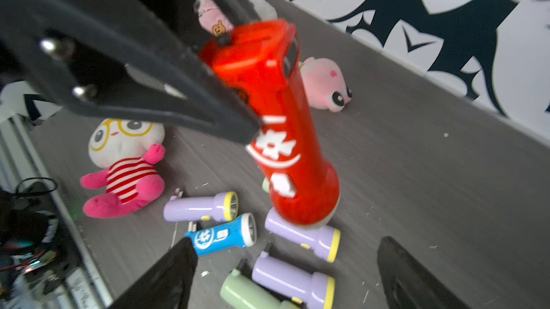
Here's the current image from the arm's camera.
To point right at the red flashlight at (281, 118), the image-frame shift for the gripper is up.
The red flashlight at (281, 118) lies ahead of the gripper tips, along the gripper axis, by 0.012 metres.
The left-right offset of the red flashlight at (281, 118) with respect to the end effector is 0.005 metres left.
